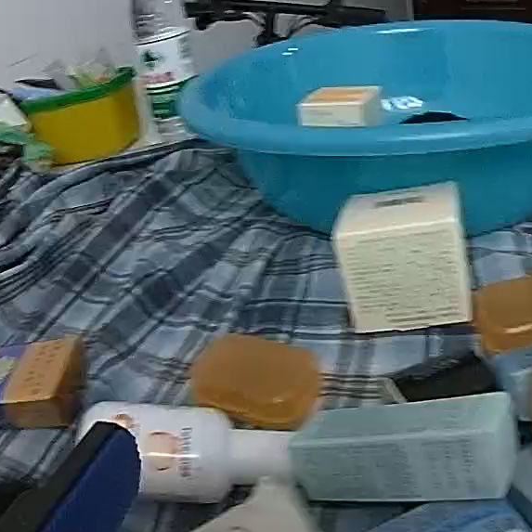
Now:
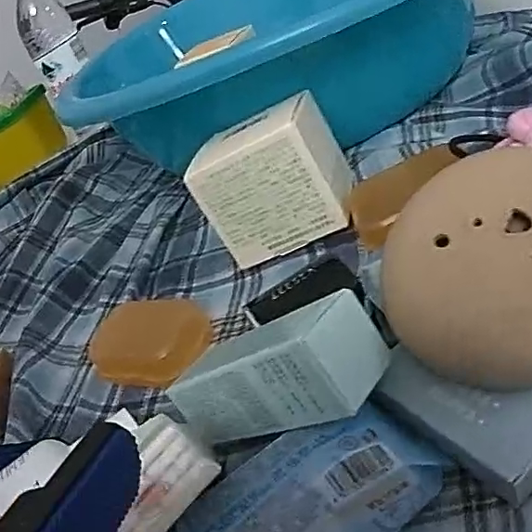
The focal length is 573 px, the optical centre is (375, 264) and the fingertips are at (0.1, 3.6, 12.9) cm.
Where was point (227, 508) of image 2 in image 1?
out of view
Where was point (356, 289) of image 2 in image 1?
[505, 391]
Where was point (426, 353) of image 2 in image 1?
out of view
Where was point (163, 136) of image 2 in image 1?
[286, 174]
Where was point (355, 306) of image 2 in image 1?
[508, 408]
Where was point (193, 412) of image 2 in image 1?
[317, 468]
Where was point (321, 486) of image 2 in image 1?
out of view
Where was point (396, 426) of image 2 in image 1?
[521, 516]
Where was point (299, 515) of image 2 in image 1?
out of view
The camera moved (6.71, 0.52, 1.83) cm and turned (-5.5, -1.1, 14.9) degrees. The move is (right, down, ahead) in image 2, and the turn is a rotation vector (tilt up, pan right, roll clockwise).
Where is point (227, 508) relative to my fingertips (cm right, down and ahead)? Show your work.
Same point in image 1: out of view, so can't triangulate
Estimated depth ≈ 15.2 cm
Right of the camera ≈ -4.3 cm
Down from the camera ≈ 7.1 cm
Offset = (right, down, depth) − fingertips = (-4.3, 7.1, 15.2) − (0.1, 3.6, 12.9) = (-4.4, 3.5, 2.3) cm
Between the fingers? no
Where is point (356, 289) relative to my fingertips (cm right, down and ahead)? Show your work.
Same point in image 1: (505, 391)
Lens distortion: small
Corrected for the turn = (505, 391) rotated by (5.5, 1.1, -14.9) degrees = (536, 297)
Disparity in x = 536 − 356 = 180 px
Pixels from centre = 536 − 375 = 161 px
Depth = (focal length × move right − pixels from centre × move ahead) / disparity = (573 × 6.71 − 161 × 1.83) / 180 = (3844.83 − 294.63) / 180 = 3550.2 / 180 = 19.7 cm
Right of the camera = (x − centre x) × depth / focal length = (356 − 375) × 19.7 / 573 = -0.7 cm
Down from the camera = (y − centre y) × depth / focal length = (289 − 264) × 19.7 / 573 = 0.9 cm
Offset = (right, down, depth) − fingertips = (-0.7, 0.9, 19.7) − (0.1, 3.6, 12.9) = (-0.8, -2.7, 6.8) cm
Between the fingers? no
